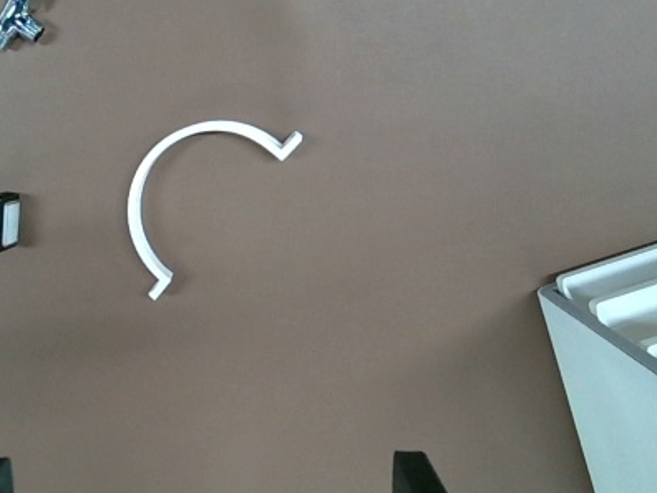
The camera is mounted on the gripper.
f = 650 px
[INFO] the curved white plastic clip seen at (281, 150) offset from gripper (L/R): 3.9 centimeters right
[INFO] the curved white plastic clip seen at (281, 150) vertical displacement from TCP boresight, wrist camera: 9.2 centimeters up
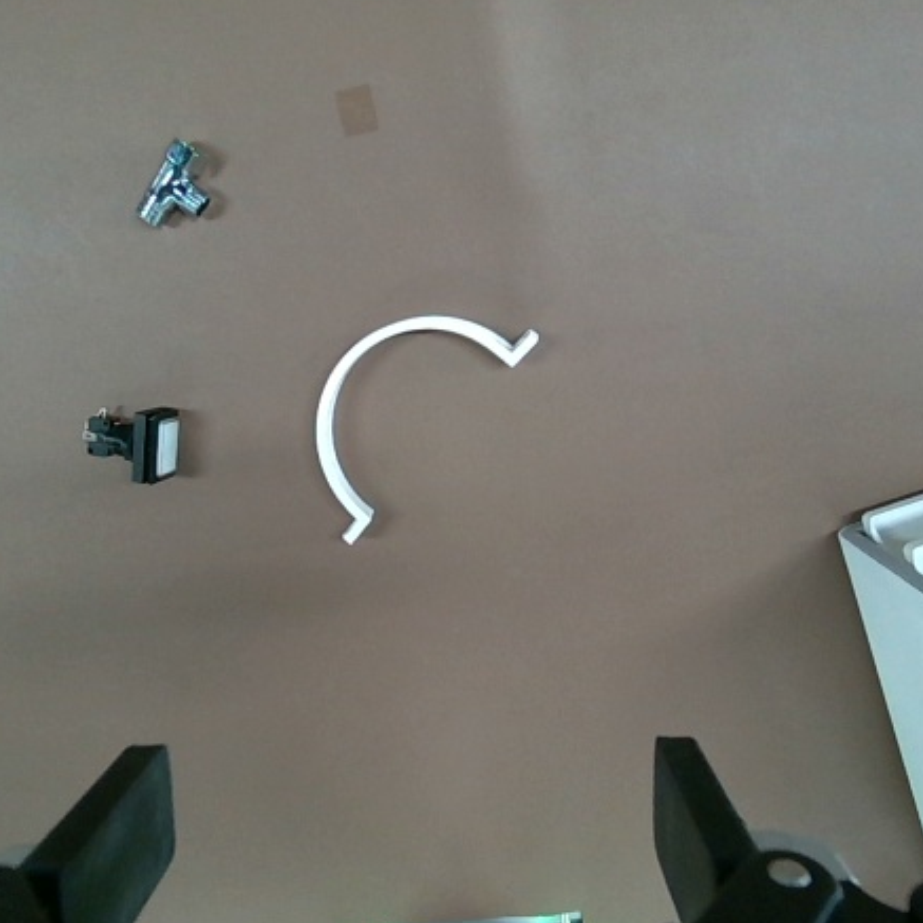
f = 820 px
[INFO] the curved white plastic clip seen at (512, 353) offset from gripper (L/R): 3.9 centimeters right
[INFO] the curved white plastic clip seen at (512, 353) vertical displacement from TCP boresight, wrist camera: 9.2 centimeters up
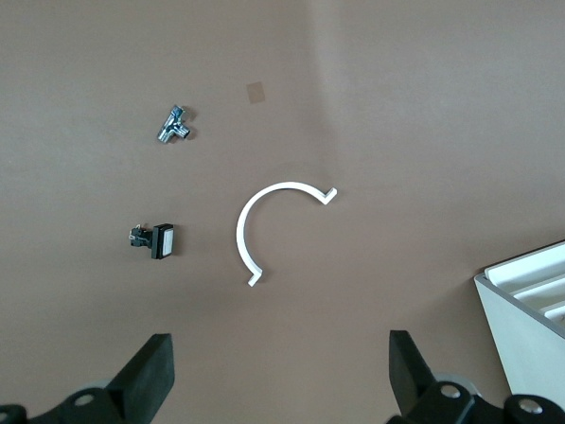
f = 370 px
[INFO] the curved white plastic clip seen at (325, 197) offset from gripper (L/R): 3.9 centimeters right
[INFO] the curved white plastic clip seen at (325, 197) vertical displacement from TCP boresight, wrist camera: 3.2 centimeters up
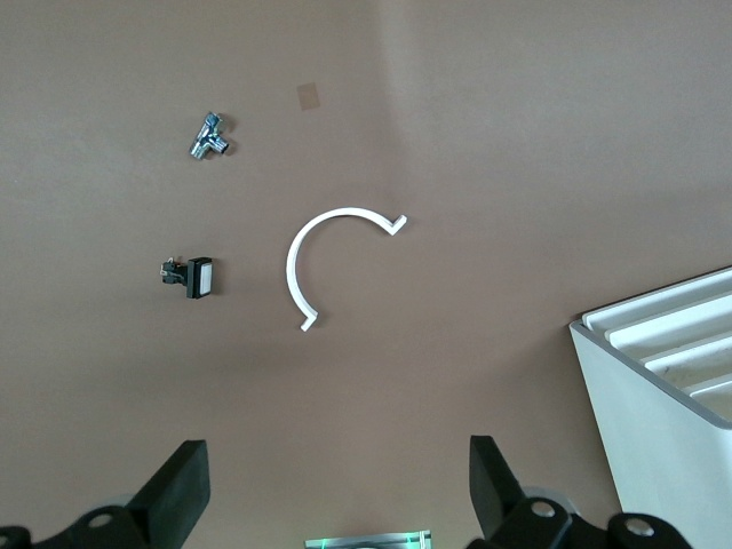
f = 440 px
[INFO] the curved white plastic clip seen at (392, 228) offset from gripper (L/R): 3.9 centimeters right
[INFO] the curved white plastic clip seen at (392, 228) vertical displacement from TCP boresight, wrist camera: 9.2 centimeters up
